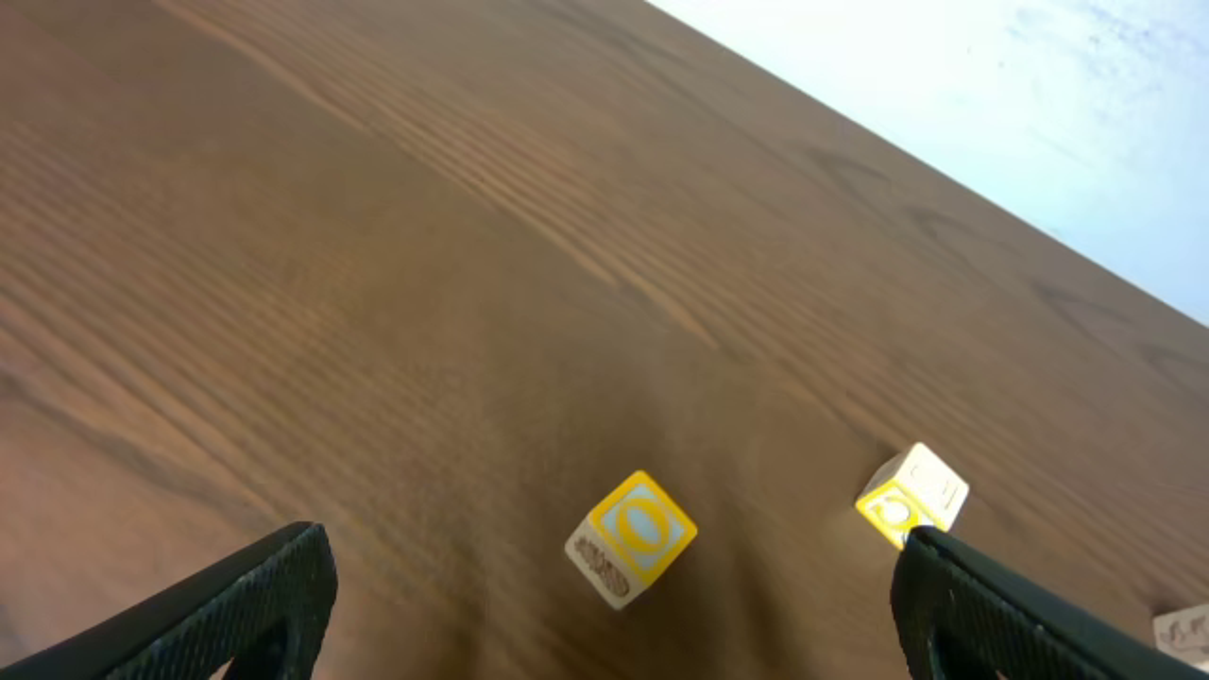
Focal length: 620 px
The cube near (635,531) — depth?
200 millimetres

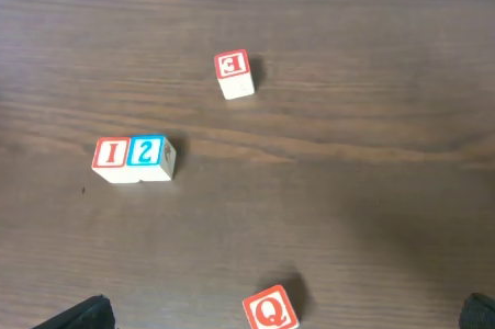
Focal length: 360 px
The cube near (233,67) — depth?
325 millimetres

